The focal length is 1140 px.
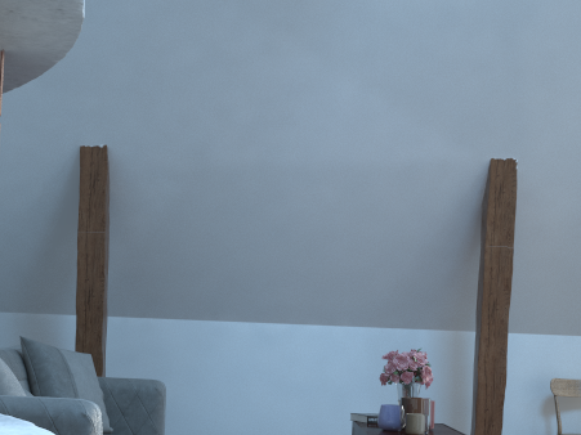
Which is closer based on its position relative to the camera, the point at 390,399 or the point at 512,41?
the point at 512,41

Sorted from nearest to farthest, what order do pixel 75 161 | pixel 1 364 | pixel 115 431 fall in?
pixel 1 364
pixel 115 431
pixel 75 161

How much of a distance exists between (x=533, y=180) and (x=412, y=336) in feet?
4.06

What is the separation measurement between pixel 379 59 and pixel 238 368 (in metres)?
2.11

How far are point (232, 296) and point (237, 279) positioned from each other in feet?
0.43

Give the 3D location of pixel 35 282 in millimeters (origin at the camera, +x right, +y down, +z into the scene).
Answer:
(-1529, 389, 6759)

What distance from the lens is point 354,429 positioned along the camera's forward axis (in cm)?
514

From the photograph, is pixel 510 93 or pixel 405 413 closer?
pixel 405 413

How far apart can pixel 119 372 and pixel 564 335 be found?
2.68 m

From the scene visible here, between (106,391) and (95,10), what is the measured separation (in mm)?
1948

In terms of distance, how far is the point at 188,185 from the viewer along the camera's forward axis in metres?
6.36

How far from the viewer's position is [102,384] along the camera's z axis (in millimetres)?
5852

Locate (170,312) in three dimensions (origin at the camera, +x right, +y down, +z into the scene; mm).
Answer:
(-726, 573, 6868)

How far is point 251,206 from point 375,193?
69 cm

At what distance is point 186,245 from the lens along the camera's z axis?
6583mm

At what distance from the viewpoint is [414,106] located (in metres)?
6.06

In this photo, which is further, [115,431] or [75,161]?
[75,161]

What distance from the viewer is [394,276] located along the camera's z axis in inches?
263

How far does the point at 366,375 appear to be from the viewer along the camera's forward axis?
22.5ft

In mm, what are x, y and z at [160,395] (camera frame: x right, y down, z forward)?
(-674, 924, 5854)

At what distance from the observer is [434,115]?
20.0 feet

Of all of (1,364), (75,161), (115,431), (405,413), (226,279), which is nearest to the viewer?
(1,364)

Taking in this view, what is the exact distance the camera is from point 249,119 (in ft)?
20.0
